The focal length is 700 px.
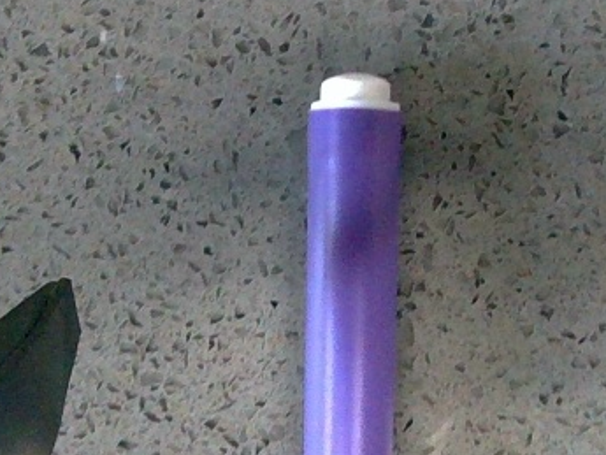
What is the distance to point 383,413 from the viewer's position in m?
0.124

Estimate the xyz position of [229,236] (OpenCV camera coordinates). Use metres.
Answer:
(-0.014, 0.001, 0.129)

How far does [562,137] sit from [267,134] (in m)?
0.052

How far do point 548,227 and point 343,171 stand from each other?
0.125 ft

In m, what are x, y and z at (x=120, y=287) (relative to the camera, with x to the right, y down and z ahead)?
(-0.034, 0.011, 0.132)

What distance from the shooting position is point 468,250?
12.6cm

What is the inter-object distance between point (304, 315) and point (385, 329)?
0.015m

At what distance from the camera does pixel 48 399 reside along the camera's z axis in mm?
93

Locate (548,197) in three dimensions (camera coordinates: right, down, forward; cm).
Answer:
(4.3, -0.5, 12.4)

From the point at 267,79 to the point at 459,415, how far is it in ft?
0.227

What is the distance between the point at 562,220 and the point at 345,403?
49 mm

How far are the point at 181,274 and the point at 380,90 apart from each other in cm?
4.9

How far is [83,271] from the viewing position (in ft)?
0.433

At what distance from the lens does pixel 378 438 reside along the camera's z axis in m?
0.124

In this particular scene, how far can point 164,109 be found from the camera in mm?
127

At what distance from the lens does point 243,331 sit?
13.1 cm

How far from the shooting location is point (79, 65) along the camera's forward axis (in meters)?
0.127

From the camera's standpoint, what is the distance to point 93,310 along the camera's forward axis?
13.3 cm
